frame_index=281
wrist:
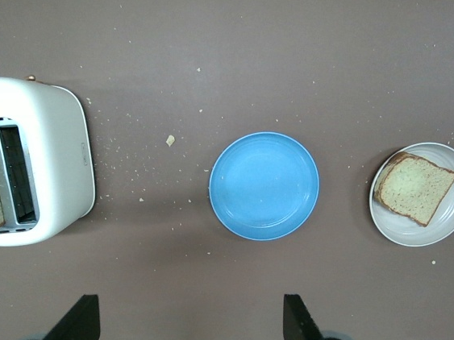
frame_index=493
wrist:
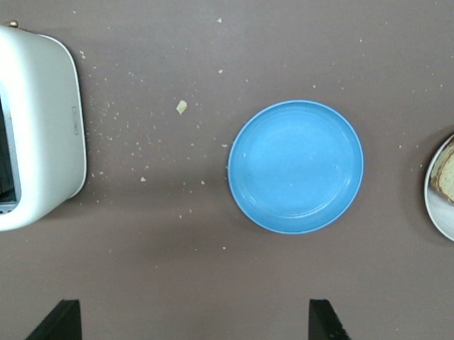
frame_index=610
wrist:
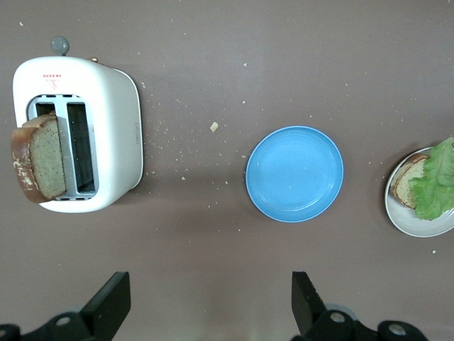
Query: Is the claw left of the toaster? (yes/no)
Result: No
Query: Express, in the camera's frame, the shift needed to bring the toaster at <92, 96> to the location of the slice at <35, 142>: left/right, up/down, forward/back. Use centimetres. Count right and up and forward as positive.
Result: [-4.7, -6.8, -4.5]
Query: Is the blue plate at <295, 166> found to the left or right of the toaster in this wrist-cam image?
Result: right
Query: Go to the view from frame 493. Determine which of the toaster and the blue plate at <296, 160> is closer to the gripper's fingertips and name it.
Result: toaster
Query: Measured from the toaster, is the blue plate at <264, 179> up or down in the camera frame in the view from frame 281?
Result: down
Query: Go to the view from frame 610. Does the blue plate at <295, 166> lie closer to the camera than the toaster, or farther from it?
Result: farther
